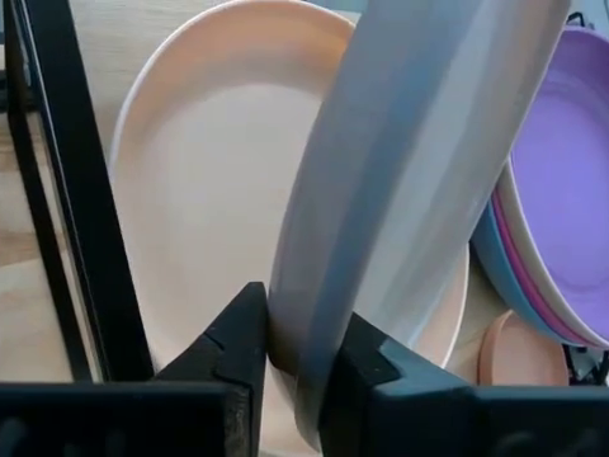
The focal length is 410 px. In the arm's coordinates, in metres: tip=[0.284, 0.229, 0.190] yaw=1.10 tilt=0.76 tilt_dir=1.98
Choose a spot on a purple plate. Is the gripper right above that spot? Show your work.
Purple plate: at (584, 144)
Spot straight below the gripper: (111, 314)
Error right in the picture ~ 0.267 m
Error up in the picture ~ 0.115 m
Picture right, in the arm's axes = (cos(yaw), sin(yaw)) = (cos(1.10), sin(1.10)) = (0.454, 0.891)
Picture up, in the arm's axes = (-sin(yaw), cos(yaw)) = (-0.891, 0.454)
Move = error right * picture right + error up * picture up = 0.267 * (0.454, 0.891) + 0.115 * (-0.891, 0.454) = (0.019, 0.290) m
Target = tip + move = (0.284, 0.229) + (0.019, 0.290) = (0.303, 0.519) m
Length of the move = sqrt(0.019**2 + 0.290**2) = 0.291 m
Lined up (within 0.02 m)? 0.291 >= 0.02, so no
